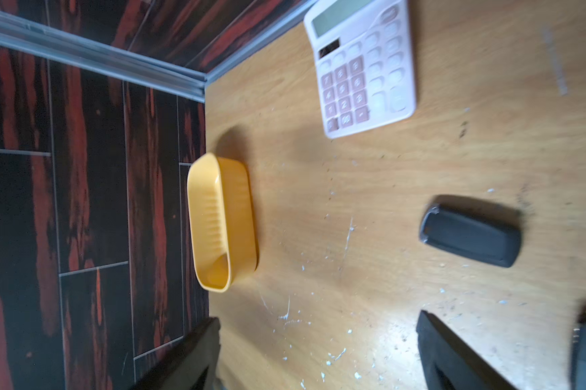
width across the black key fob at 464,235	34 mm
